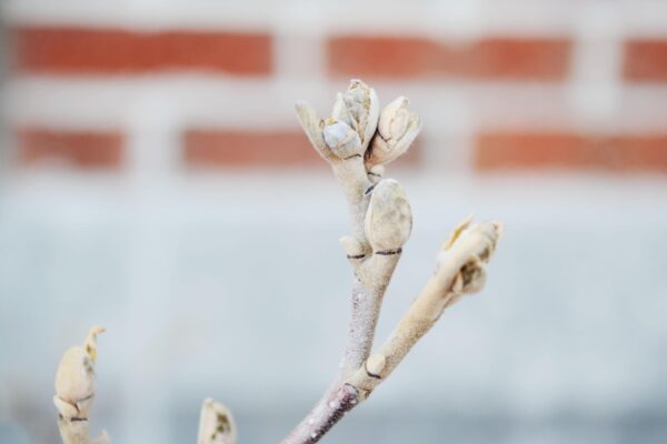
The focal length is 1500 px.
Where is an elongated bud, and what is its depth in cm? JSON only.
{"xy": [77, 377], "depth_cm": 33.4}
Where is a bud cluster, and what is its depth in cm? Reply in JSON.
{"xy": [362, 127], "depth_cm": 33.8}
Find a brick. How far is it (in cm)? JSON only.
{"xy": [139, 51], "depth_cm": 108.6}
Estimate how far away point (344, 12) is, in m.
1.09
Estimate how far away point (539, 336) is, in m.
1.04
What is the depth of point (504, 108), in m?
1.11
